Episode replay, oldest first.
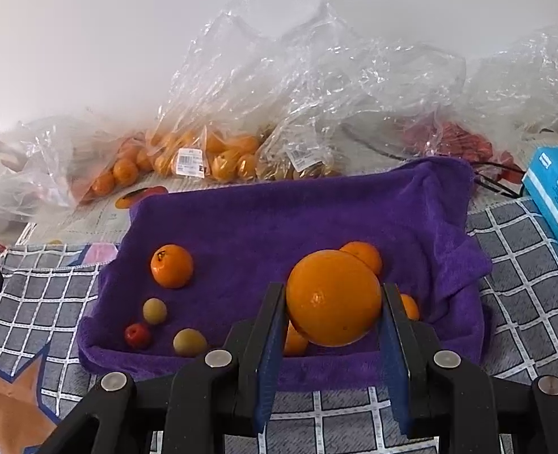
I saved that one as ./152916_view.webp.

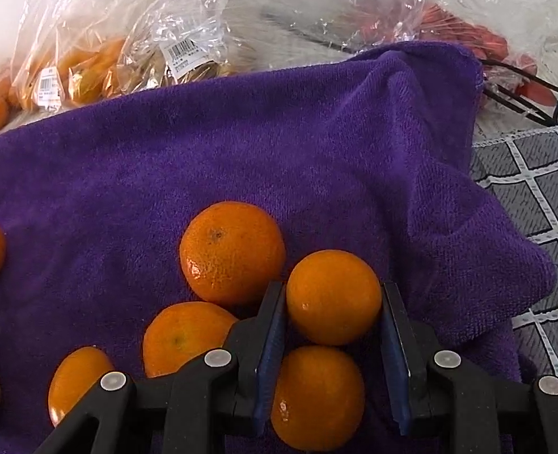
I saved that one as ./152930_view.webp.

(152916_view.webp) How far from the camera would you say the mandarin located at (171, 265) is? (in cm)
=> 32.0 cm
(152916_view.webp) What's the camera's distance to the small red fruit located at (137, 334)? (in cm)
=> 28.5 cm
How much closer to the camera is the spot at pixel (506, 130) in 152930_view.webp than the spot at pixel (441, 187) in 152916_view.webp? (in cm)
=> 16.3 cm
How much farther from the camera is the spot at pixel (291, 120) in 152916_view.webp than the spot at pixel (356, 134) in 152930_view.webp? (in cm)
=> 22.9 cm
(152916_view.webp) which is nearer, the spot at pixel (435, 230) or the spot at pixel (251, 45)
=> the spot at pixel (435, 230)
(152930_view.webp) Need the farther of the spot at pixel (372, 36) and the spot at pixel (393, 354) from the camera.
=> the spot at pixel (372, 36)
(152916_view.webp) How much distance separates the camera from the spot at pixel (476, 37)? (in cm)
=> 38.8 cm
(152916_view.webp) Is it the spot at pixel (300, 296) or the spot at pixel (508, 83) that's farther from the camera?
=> the spot at pixel (508, 83)
